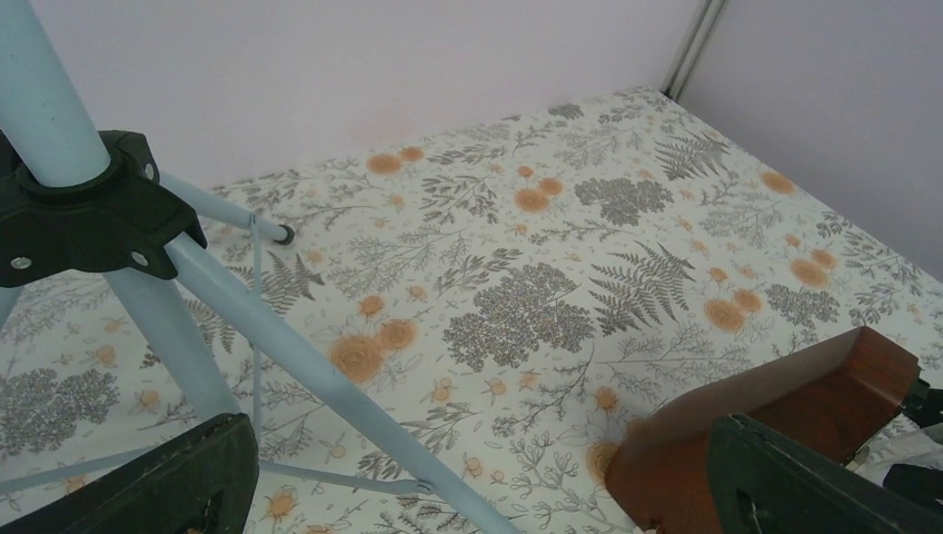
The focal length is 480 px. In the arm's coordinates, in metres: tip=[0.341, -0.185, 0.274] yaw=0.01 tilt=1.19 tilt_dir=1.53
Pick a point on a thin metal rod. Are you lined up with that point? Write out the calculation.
Thin metal rod: pixel (47, 127)
Going straight down, the gripper lands: below the image
Gap right in the image ≈ -0.118 m
Gap up in the image ≈ 0.073 m
Image right, in the arm's axes = (cos(yaw), sin(yaw)) = (cos(0.01), sin(0.01)) = (1.000, 0.010)
Image up, in the arm's axes = (-sin(yaw), cos(yaw)) = (-0.010, 1.000)
Move = gap right × image right + gap up × image up = -0.118 × (1.000, 0.010) + 0.073 × (-0.010, 1.000) = (-0.119, 0.072) m
Goal = tip + move = (0.341, -0.185) + (-0.119, 0.072) = (0.222, -0.113) m
Distance to move = √((-0.119)² + 0.072²) = 0.139 m
Lined up (within 0.02 m)? 0.139 ≥ 0.02, so no
